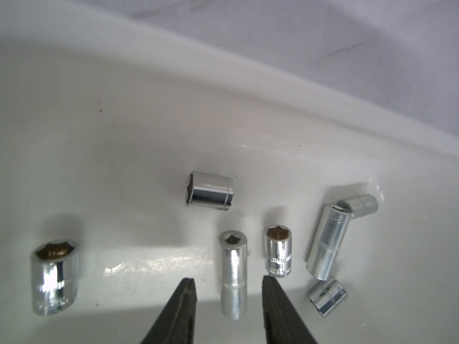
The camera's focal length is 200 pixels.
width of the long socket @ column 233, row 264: 0.016 m
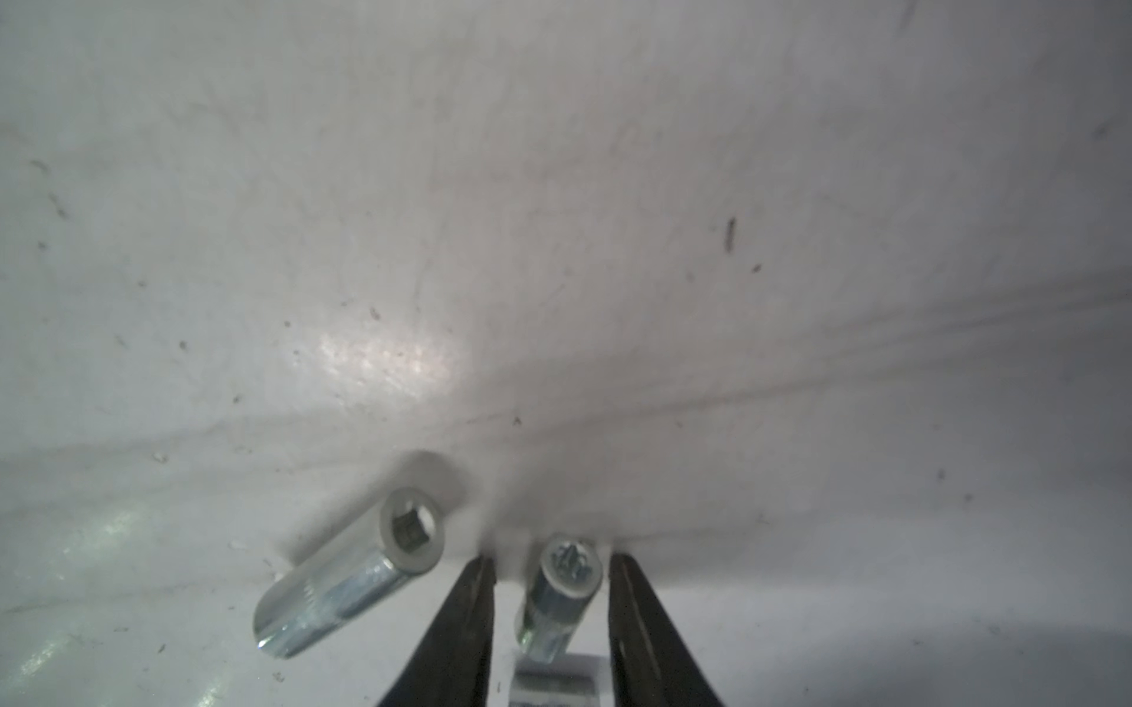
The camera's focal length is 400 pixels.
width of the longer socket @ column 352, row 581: 0.016 m
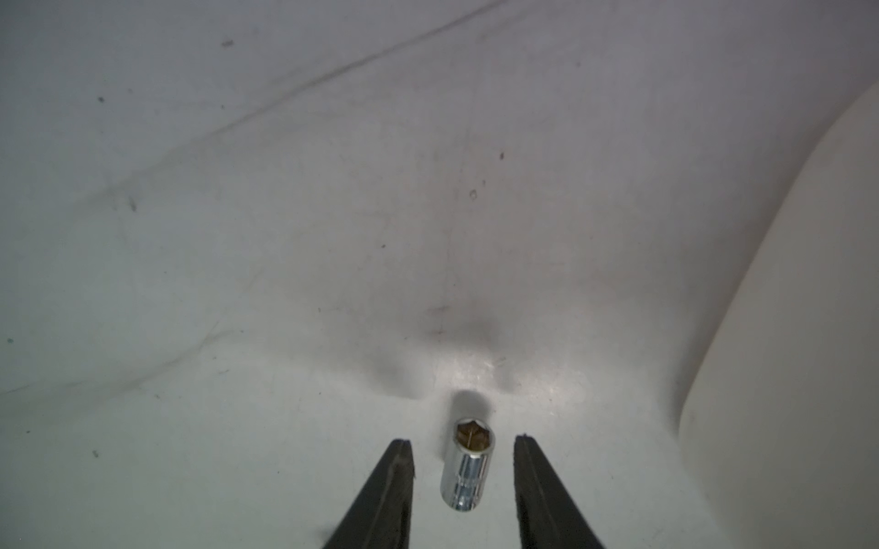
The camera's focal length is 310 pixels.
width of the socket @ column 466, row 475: 0.016 m
